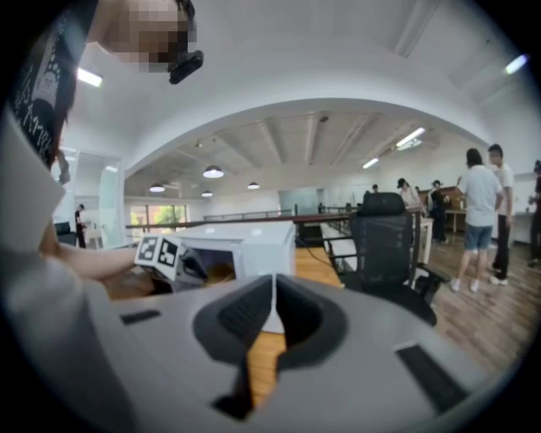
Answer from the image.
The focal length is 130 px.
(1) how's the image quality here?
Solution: it's bright but a bit soft, with heavy fisheye distortion and dark corners.
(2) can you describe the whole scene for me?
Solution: a grey gripper with black fingers points at a wooden table holding a white box-like appliance, with a black mesh office chair to the right. someone leans in on the left with their face pixelated, near a piece with black and white square markers. behind that is a large white room with ceiling lights, a railing and several people standing on a wood floor.
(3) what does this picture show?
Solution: a fisheye view past a gripper's black fingertips toward a white box-like appliance on a wooden table, in a big bright room with people in the background.
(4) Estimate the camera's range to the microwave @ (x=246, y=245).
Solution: The microwave @ (x=246, y=245) has a depth from the camera of 0.25 m.
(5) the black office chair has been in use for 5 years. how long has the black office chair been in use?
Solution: 5 years
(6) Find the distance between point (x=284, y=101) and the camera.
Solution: The distance from the camera to point (x=284, y=101) is 1.05 m.
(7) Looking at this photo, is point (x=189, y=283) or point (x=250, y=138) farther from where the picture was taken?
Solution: Of point (x=189, y=283) and point (x=250, y=138), the more distant from the viewpoint is point (x=250, y=138).
